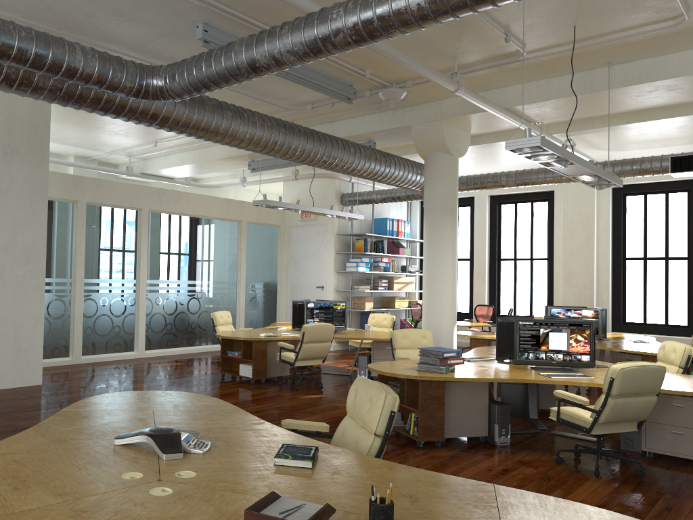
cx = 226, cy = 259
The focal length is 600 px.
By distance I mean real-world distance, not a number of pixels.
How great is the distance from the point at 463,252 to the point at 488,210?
20.6ft

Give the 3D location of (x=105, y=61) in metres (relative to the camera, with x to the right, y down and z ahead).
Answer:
(-1.09, -1.78, 5.40)

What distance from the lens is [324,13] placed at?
4.40 m

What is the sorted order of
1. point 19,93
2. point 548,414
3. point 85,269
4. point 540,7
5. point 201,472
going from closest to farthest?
1. point 201,472
2. point 19,93
3. point 540,7
4. point 548,414
5. point 85,269

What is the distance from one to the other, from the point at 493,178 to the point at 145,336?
293 inches

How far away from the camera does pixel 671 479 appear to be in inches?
206

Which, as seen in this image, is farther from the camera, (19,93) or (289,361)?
(289,361)

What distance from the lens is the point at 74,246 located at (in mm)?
11166

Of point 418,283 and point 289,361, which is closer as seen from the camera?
point 289,361

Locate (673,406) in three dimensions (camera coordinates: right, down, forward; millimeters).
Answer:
(4262, 1397, 5721)

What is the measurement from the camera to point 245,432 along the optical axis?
3596mm

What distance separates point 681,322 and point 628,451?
1594cm

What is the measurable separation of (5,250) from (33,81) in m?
3.73

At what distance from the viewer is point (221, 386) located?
30.2ft

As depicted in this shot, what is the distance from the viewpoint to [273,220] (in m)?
15.1

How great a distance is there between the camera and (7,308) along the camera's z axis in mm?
8618

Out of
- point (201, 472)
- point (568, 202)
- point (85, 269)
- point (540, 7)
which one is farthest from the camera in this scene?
point (568, 202)

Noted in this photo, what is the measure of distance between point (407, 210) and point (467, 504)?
46.3 feet

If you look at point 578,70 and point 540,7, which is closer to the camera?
point 540,7

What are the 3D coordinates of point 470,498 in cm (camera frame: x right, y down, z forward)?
(105, 103, 259)

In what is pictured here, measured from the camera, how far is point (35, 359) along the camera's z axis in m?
8.92

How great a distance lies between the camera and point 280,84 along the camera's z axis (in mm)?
8553

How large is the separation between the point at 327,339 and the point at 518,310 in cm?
1442
